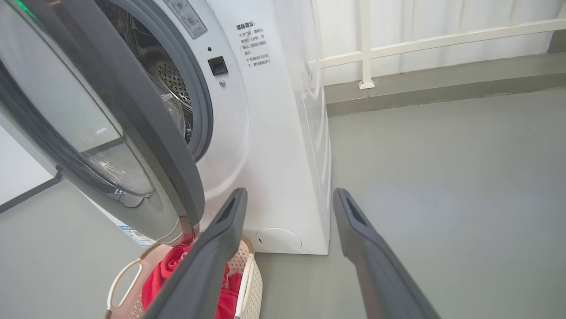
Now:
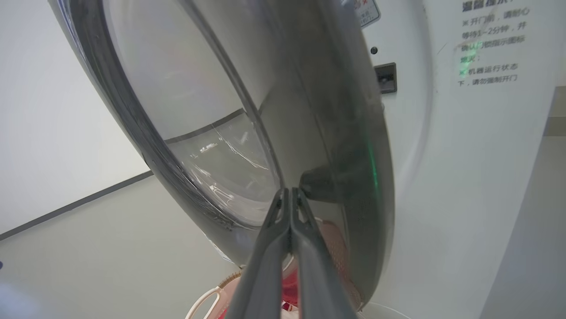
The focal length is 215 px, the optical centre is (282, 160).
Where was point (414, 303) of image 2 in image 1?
[280, 212]
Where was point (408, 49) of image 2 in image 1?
[225, 48]
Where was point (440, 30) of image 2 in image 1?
[232, 39]
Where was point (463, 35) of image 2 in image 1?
[241, 41]
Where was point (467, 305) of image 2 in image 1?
[303, 200]
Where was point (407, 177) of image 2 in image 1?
[247, 124]
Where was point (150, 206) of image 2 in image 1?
[48, 225]
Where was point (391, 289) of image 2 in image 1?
[265, 207]
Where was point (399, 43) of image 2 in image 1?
[221, 45]
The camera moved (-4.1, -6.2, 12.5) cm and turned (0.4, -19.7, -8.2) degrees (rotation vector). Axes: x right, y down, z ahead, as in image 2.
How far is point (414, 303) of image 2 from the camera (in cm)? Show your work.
Match in image 1: (280, 212)
Lens distortion: small
Without the rotation = (280, 212) rotated by (-0.4, 19.7, 8.2) degrees = (348, 221)
Disparity in y = 221 - 303 = -82 px
Pixels from centre = 221 - 160 = 61 px
Depth = (focal length * move down - pixels from centre * move ahead) / disparity = (215 * (-6.2) - 61 * 12.5) / (-82) = (-1333 - 762.5) / (-82) = -2095.5 / (-82) = 25.6 cm
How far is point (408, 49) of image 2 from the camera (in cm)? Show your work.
Match in image 1: (225, 48)
Lens distortion: small
Without the rotation = (225, 48) rotated by (-0.4, 19.7, 8.2) degrees = (316, 50)
Disparity in x = 316 - 408 = -92 px
Pixels from centre = 316 - 282 = 34 px
Depth = (focal length * move right - pixels from centre * move ahead) / disparity = (215 * (-4.1) - 34 * 12.5) / (-92) = (-881.5 - 425) / (-92) = -1306.5 / (-92) = 14.2 cm
